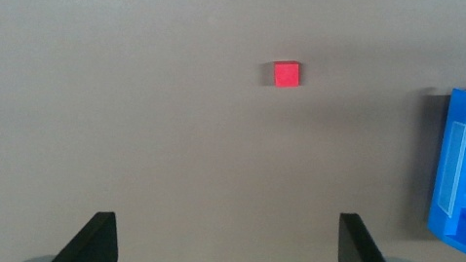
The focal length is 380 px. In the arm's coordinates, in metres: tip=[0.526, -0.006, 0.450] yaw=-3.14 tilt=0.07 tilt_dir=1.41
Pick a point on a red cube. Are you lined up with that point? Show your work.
Red cube: at (285, 70)
Spot straight below the gripper: (249, 88)
Gap right in the image ~ 0.055 m
Gap up in the image ~ 0.031 m
Image right, in the arm's axes = (cos(yaw), sin(yaw)) = (cos(-3.14), sin(-3.14)) = (-1.000, -0.002)
Image up, in the arm's axes = (-sin(yaw), cos(yaw)) = (0.002, -1.000)
Move = gap right * image right + gap up * image up = 0.055 * (-1.000, -0.002) + 0.031 * (0.002, -1.000) = (-0.055, -0.031) m
Goal = tip + move = (0.526, -0.006) + (-0.055, -0.031) = (0.471, -0.037) m
Distance to move = sqrt((-0.055)**2 + (-0.031)**2) = 0.063 m
Lined up (within 0.02 m)? 0.063 >= 0.02, so no
